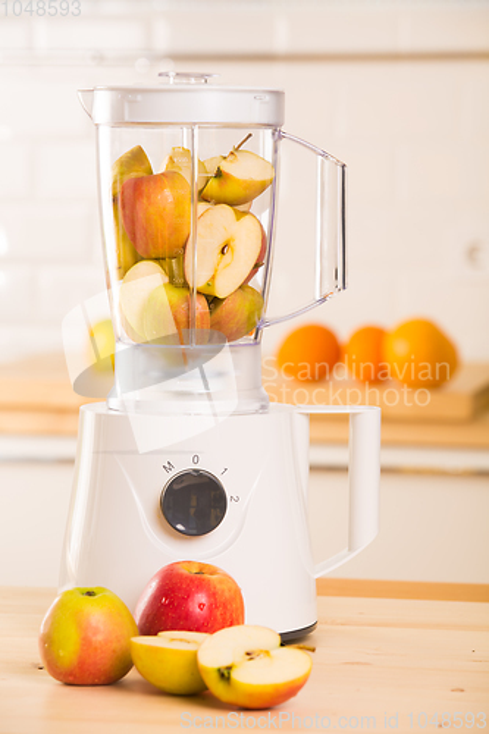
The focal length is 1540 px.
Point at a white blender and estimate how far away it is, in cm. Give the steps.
Position in the image: (206, 358)
Edge pixels: (193, 77), (250, 623)
Size in the image = sqrt((250 - 193)^2 + (623 - 77)^2) = 549 px
Real size ≈ 37.5 cm
Depth = focal length * real size / size in the image = 1540 * 37.5 / 549 = 105.2 cm
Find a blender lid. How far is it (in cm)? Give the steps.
Position in the image: (184, 103)
Edge pixels: (81, 102), (282, 104)
Size in the image = sqrt((282 - 81)^2 + (104 - 102)^2) = 201 px
Real size ≈ 13.4 cm
Depth = focal length * real size / size in the image = 1540 * 13.4 / 201 = 102.7 cm
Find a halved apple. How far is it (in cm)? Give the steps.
Position in the image: (251, 667)
Edge pixels: (197, 656), (307, 677)
Size in the image = sqrt((307 - 197)^2 + (677 - 656)^2) = 112 px
Real size ≈ 6.5 cm
Depth = focal length * real size / size in the image = 1540 * 6.5 / 112 = 89.4 cm
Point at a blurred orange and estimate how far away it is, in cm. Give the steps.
Position in the image: (420, 354)
Edge pixels: (386, 335), (453, 373)
Size in the image = sqrt((453 - 386)^2 + (373 - 335)^2) = 77 px
Real size ≈ 9.1 cm
Depth = focal length * real size / size in the image = 1540 * 9.1 / 77 = 182.0 cm
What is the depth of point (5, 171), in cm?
228.2
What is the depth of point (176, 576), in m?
0.966
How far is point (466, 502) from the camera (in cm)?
171.6
